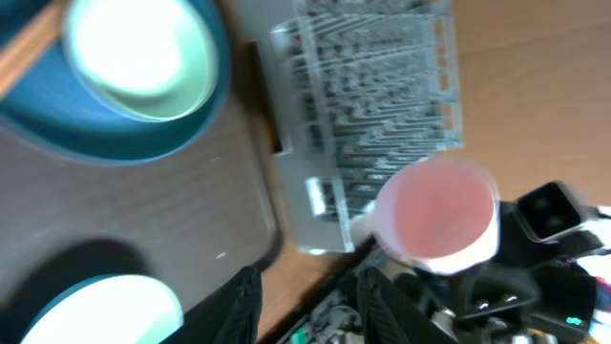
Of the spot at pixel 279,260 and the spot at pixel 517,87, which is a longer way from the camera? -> The more distant is the spot at pixel 517,87.
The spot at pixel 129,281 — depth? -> Its depth is about 29 centimetres.
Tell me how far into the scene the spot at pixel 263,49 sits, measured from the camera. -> The spot at pixel 263,49 sits about 38 centimetres away.
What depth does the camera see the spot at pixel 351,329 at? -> 51 centimetres.
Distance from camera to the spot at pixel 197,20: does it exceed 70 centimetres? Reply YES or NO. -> NO.
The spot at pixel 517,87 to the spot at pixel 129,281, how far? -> About 86 centimetres.
